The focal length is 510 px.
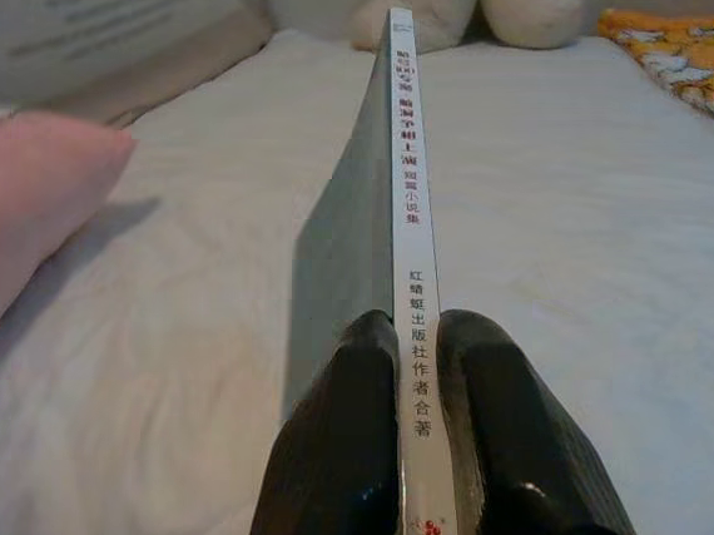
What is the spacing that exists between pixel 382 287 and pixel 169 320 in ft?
0.999

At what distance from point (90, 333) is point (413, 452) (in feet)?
1.169

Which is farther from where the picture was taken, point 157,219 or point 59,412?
point 157,219

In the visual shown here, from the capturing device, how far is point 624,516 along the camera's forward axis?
6.0cm

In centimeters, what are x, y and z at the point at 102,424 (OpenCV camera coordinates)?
(-15.3, 9.4, 30.8)

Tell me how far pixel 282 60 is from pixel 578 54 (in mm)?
578

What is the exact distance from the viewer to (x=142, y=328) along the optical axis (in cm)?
37.6

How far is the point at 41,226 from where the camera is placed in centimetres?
38.3

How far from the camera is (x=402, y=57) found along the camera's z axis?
16.6cm

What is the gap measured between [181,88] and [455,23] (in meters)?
0.553

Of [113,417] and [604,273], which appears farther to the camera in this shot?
[604,273]

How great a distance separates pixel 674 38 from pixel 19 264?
1.133 metres

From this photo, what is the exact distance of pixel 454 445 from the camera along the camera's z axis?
75 mm

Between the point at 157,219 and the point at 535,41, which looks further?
the point at 535,41

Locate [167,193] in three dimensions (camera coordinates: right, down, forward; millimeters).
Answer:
(-209, -81, 571)

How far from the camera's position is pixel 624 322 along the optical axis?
36.2cm

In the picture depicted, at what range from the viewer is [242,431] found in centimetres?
30.1

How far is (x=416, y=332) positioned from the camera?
0.323ft

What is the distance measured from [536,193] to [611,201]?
0.074 m

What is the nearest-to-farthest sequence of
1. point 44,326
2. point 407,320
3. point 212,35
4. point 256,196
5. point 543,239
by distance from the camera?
point 407,320
point 44,326
point 543,239
point 256,196
point 212,35

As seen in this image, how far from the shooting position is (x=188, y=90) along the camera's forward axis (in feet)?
2.965

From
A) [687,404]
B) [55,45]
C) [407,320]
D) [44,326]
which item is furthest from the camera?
[55,45]

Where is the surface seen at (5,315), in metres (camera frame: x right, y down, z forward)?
(-0.267, 0.036, 0.395)
